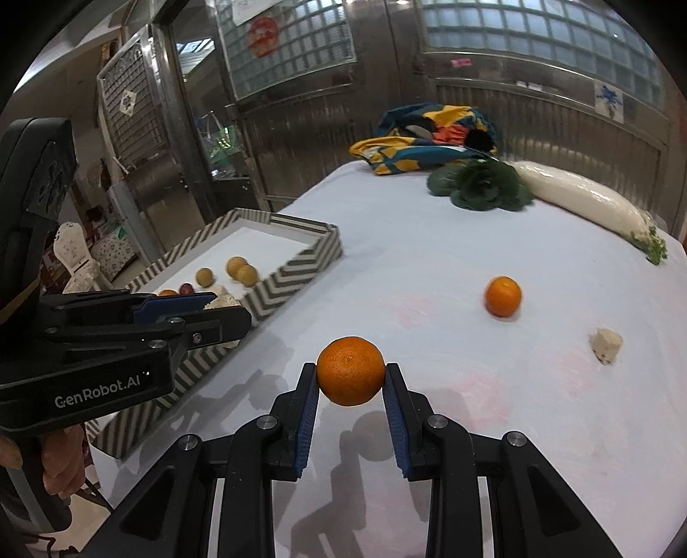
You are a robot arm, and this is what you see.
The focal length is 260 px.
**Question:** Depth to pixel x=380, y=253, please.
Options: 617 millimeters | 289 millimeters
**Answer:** 289 millimeters

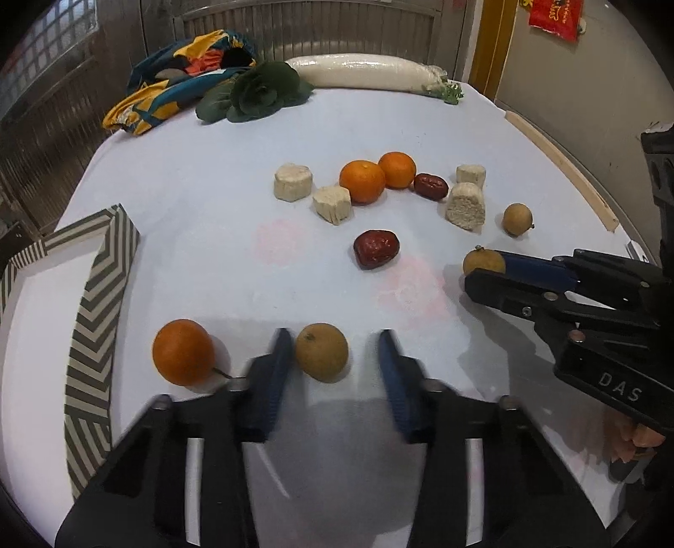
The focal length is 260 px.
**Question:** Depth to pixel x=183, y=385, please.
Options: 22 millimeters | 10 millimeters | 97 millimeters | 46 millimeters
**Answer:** 97 millimeters

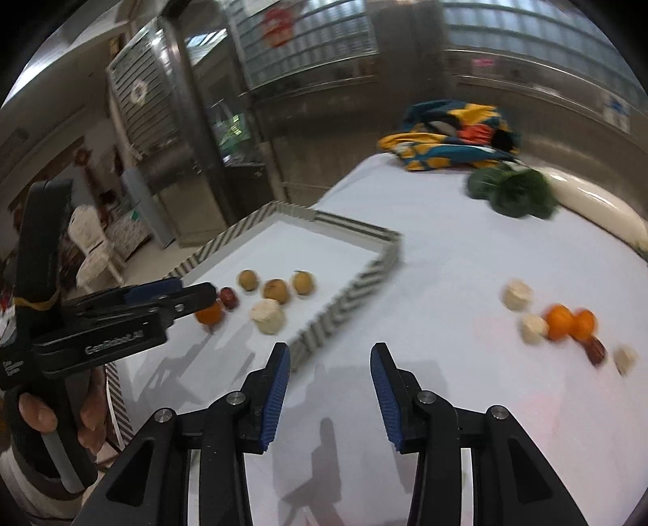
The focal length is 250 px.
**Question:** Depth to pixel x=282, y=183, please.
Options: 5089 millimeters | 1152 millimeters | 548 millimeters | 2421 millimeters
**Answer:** 1152 millimeters

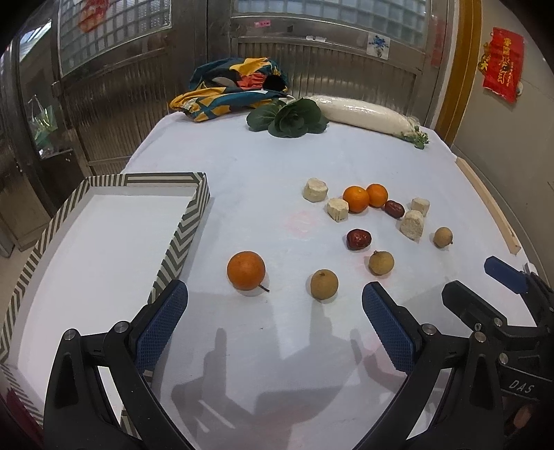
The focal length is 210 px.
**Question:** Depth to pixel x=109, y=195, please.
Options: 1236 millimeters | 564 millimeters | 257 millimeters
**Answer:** 257 millimeters

